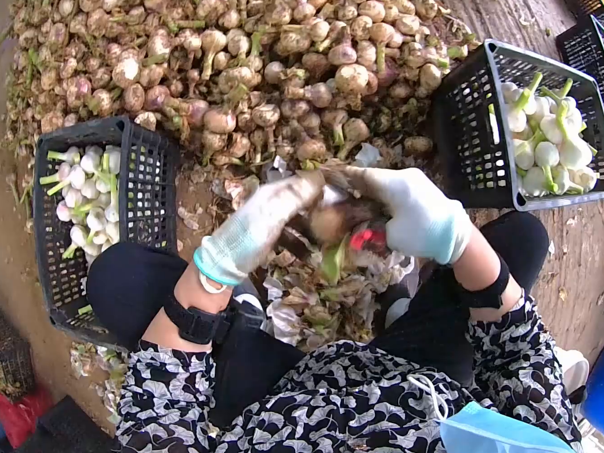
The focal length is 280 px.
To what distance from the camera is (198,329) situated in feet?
0.788

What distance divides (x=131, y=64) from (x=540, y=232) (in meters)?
0.794

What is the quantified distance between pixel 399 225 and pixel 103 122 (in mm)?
510

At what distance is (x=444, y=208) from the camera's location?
21.8cm

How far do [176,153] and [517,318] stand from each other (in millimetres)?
707

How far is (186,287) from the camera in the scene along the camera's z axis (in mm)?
240

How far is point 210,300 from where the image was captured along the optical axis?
247mm

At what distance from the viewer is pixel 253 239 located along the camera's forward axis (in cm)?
23.7

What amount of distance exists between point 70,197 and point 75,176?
0.185 feet

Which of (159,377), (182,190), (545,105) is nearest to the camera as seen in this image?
(159,377)

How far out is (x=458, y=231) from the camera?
0.216 meters

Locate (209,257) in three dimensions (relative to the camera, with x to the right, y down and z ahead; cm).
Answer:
(-8.2, 2.8, 23.7)

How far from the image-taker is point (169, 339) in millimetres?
233

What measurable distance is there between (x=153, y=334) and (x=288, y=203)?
7.43 inches

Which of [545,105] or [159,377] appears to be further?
[545,105]

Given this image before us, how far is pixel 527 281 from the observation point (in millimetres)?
312

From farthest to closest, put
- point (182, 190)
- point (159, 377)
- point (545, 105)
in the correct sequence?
point (182, 190) → point (545, 105) → point (159, 377)

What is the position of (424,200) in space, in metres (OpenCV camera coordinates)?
(0.105, -0.021, 0.221)

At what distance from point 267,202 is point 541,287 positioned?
2.589 ft

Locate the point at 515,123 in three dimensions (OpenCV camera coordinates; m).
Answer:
(0.411, -0.189, 0.390)

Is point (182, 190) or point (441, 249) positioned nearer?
point (441, 249)

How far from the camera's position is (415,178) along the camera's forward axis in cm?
23.2

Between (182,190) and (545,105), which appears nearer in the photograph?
(545,105)
